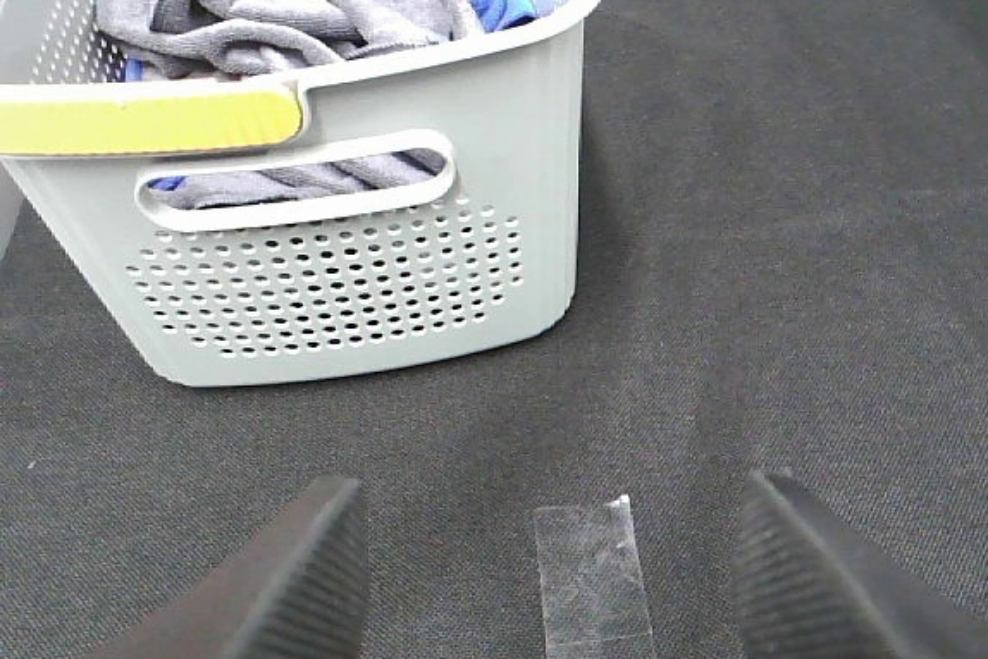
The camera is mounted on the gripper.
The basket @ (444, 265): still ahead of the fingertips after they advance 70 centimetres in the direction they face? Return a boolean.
false
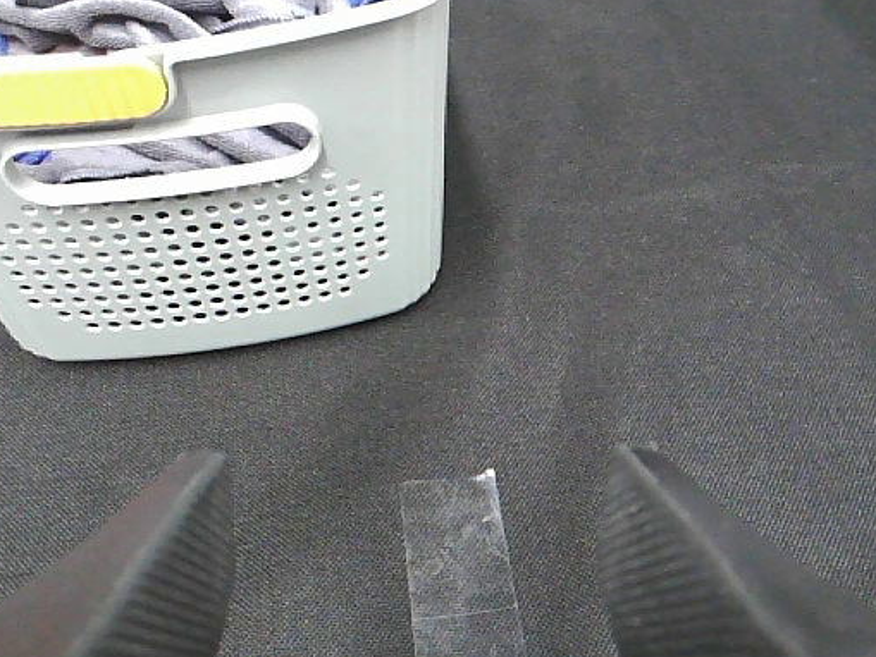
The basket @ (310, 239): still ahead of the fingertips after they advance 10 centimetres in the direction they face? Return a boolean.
true
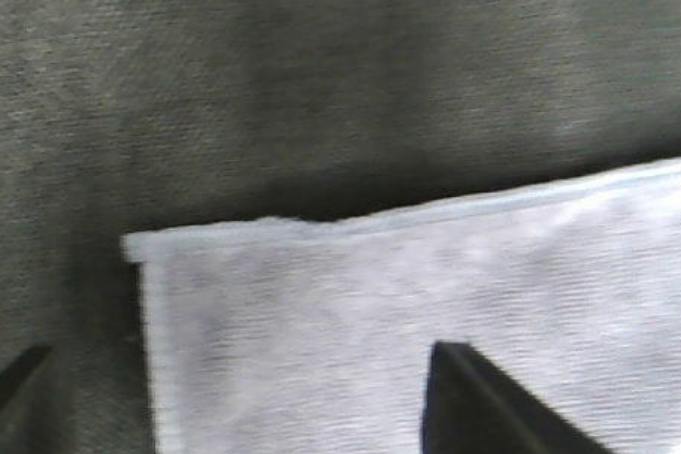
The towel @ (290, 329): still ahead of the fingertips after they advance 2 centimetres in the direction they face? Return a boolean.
true
